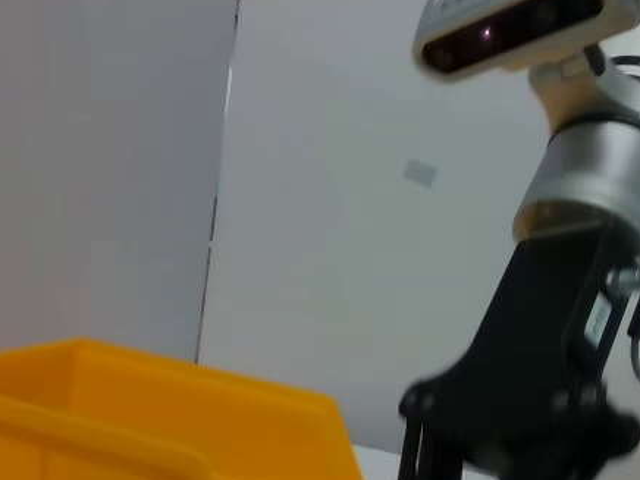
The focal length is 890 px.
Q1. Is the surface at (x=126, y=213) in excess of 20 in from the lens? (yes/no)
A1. yes

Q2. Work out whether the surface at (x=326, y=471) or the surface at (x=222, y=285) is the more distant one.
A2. surface at (x=222, y=285)

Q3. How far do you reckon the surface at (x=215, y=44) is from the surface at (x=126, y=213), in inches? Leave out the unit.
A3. 8.0

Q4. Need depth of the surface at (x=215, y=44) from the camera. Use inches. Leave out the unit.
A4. 33.7

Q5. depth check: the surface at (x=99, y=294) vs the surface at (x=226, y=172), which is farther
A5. surface at (x=226, y=172)

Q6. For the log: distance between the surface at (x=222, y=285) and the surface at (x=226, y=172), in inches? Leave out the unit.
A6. 4.5

